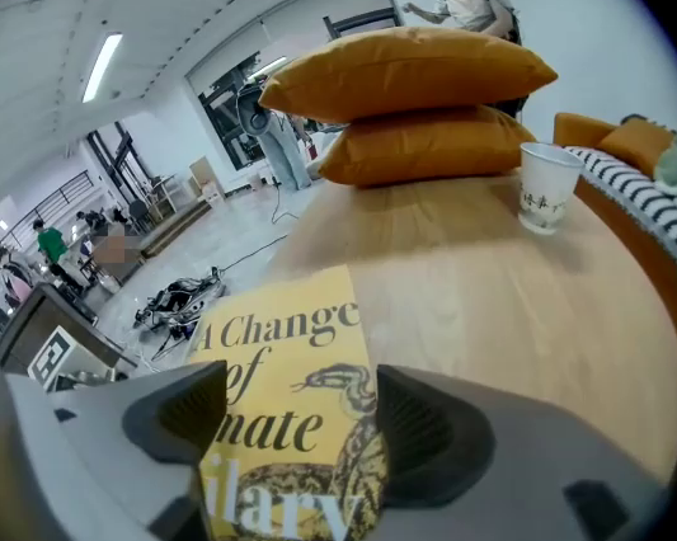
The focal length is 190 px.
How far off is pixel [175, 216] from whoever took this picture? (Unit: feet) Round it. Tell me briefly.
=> I'd say 10 feet.
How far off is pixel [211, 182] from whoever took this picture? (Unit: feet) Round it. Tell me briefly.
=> Depth: 10 feet.
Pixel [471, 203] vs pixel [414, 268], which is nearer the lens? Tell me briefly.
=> Pixel [414, 268] is closer.
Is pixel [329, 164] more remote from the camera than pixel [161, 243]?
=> No.
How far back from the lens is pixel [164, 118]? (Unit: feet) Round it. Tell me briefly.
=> Around 7 feet.
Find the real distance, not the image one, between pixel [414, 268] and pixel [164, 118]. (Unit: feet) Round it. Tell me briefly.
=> Around 16 feet.
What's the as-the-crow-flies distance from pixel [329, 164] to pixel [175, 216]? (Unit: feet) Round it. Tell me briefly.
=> About 14 feet.
